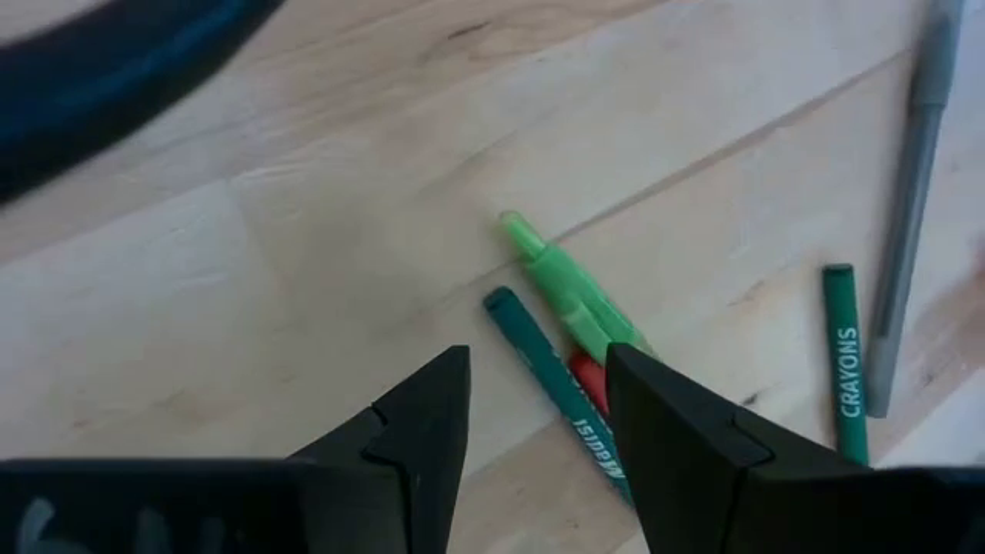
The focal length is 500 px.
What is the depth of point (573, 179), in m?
0.130
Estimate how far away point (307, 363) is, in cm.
10.8
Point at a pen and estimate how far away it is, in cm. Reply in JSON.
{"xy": [939, 48], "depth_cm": 17.8}
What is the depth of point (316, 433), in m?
0.110
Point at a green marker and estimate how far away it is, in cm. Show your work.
Position in the image: (593, 320)
Edges: (551, 307), (588, 274)
Apparent size = √((588 - 551)² + (307 - 274)²) = 50 px
True size ≈ 1.2 cm
Depth = focal length · true size / apparent size = 500 · 1.2 / 50 = 12.0 cm
